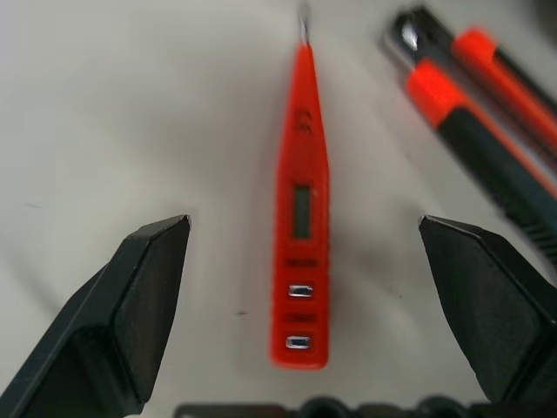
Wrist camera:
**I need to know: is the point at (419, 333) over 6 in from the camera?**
No.

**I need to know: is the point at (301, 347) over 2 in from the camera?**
Yes.

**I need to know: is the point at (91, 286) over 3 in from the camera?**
No.

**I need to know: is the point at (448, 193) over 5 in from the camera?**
No.

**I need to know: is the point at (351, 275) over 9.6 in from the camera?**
No.

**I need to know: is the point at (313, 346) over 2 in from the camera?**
Yes.

